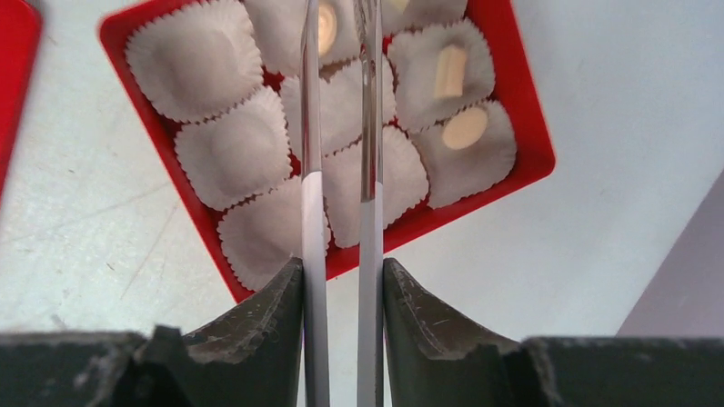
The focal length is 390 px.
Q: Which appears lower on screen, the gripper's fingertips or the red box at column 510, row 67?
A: In the photo, the gripper's fingertips appear lower than the red box at column 510, row 67.
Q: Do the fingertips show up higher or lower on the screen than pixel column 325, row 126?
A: The fingertips are lower in the image.
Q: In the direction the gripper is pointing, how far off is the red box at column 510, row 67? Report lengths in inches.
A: Close to 7.4 in.
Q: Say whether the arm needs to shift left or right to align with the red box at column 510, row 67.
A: Confirmed: right.
